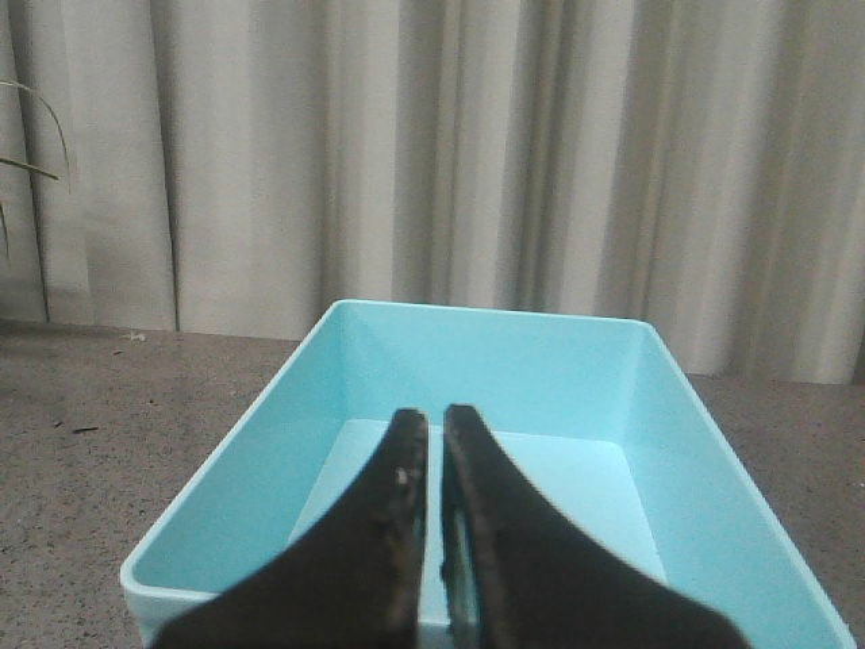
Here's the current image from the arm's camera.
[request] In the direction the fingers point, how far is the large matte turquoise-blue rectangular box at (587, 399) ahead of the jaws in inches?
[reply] 14.2 inches
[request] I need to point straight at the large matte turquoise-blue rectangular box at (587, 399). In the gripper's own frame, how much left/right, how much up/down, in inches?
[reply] 4.9 inches to the right, 7.3 inches down
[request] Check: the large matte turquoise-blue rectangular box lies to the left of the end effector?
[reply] no
